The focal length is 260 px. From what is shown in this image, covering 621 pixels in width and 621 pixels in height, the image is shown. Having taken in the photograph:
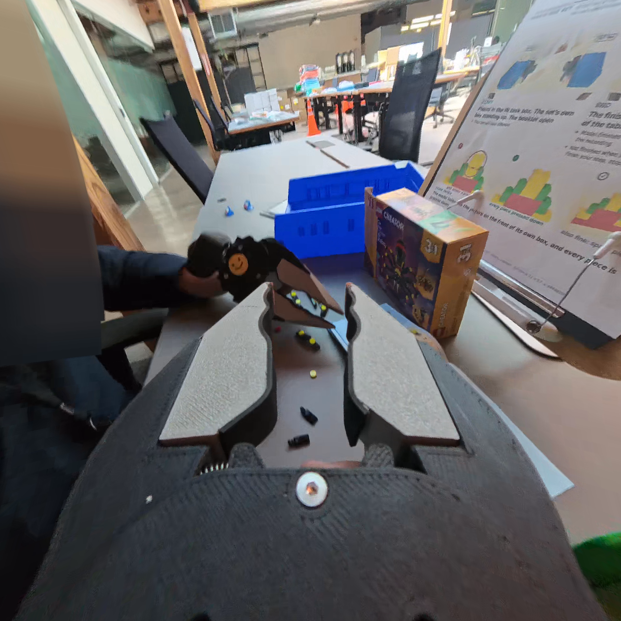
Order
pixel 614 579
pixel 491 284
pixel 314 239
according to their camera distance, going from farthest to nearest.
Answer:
pixel 314 239
pixel 491 284
pixel 614 579

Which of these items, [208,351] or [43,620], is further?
[208,351]

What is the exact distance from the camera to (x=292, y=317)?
0.323 metres

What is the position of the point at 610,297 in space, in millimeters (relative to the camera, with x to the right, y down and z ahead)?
(243, -10, 212)

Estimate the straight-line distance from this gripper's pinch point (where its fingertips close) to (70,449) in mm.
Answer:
352

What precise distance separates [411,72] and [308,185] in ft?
4.217

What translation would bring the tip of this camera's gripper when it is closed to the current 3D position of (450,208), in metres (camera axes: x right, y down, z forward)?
(0.191, -0.125, 0.203)

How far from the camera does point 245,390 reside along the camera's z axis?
0.243 ft

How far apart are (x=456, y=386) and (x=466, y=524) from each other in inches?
1.48

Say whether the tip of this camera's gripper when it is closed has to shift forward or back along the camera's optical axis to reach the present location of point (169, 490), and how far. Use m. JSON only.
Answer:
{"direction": "back", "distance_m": 0.100}

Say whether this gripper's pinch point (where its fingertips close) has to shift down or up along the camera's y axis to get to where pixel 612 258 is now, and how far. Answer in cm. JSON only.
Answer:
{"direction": "up", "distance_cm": 2.8}

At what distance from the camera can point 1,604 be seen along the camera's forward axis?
0.228 meters

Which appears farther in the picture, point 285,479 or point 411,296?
point 411,296

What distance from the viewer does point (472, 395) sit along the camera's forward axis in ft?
0.242

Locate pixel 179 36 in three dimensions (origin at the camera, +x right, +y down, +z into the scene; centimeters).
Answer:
(-182.7, -380.9, 362.0)

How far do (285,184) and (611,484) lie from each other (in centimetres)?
104.2

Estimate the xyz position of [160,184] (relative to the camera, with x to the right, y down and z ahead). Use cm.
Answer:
(-271.8, -229.0, 472.3)

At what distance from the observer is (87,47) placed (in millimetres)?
3355

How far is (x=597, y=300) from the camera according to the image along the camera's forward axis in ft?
0.716

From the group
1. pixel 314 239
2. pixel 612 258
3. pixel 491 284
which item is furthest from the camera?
pixel 314 239

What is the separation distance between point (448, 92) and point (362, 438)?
6.111 m

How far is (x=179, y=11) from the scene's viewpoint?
4.719 meters

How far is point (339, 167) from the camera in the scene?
1096 millimetres

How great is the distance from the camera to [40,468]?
0.267 m

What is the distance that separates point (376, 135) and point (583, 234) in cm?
518.2

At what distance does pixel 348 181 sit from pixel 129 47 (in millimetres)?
7134

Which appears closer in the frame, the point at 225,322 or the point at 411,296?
the point at 225,322
